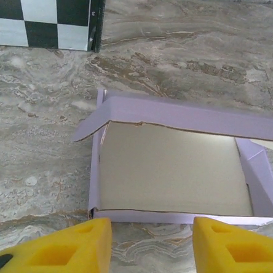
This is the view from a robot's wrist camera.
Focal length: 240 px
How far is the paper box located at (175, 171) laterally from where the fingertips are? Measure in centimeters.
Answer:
Compared with the fingertips, the paper box located at (175, 171) sits off to the side by 3.1 cm right.
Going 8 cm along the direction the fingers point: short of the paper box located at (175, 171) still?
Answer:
yes
